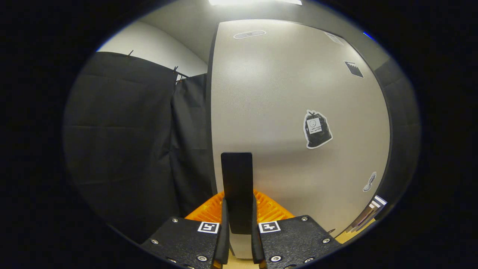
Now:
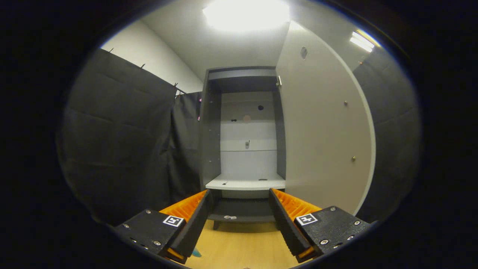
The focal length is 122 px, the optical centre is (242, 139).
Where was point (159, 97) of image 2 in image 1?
[158, 87]
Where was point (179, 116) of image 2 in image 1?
[182, 105]
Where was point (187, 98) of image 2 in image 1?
[191, 83]
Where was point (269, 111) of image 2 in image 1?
hidden
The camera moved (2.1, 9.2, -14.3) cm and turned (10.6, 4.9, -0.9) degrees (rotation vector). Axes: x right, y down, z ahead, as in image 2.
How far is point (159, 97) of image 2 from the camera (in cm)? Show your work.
In image 1: (158, 87)
Lens distortion: too large to triangulate
Estimated depth ~ 101.2 cm
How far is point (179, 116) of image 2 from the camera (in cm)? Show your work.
In image 1: (182, 105)
Lens distortion: too large to triangulate
Estimated depth ~ 112.9 cm
